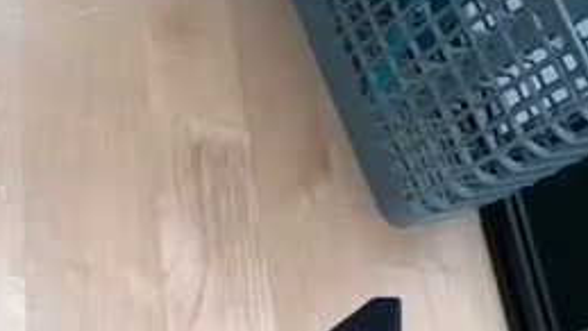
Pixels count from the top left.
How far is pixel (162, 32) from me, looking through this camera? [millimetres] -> 328 millimetres
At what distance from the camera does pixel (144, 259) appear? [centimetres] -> 27 centimetres
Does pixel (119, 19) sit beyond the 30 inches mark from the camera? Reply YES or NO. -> NO
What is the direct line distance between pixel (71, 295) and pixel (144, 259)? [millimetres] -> 30 millimetres
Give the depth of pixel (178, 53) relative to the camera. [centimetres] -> 33 centimetres
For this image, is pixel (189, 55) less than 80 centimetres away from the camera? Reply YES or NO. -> YES
